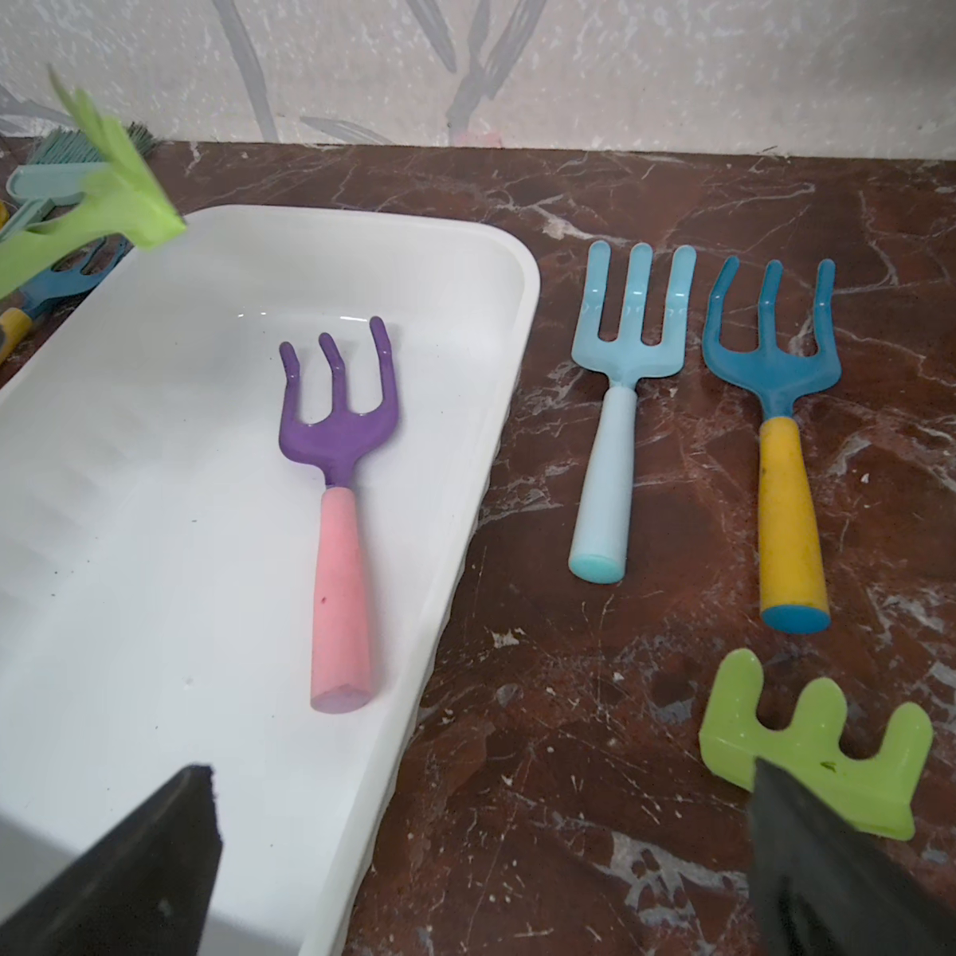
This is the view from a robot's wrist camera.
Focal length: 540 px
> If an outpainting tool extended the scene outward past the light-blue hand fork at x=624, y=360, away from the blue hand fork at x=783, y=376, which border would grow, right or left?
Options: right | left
left
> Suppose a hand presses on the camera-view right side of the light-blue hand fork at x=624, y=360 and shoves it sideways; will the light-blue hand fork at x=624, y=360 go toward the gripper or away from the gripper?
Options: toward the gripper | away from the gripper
toward the gripper
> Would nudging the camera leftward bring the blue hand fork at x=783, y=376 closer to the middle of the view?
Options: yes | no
no
